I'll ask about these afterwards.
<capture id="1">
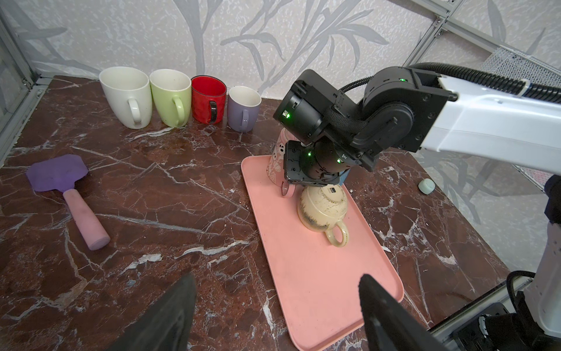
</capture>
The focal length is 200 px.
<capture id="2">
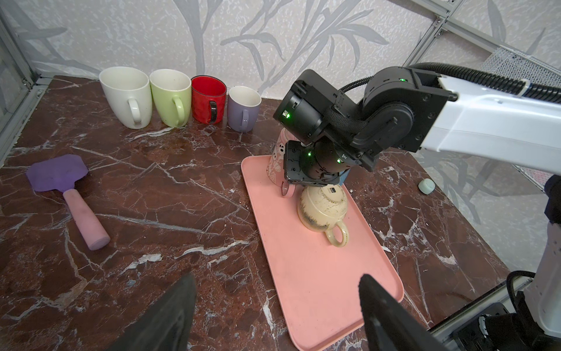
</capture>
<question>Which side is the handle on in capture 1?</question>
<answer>Left.</answer>
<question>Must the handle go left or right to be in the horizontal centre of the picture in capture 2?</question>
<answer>Right.</answer>
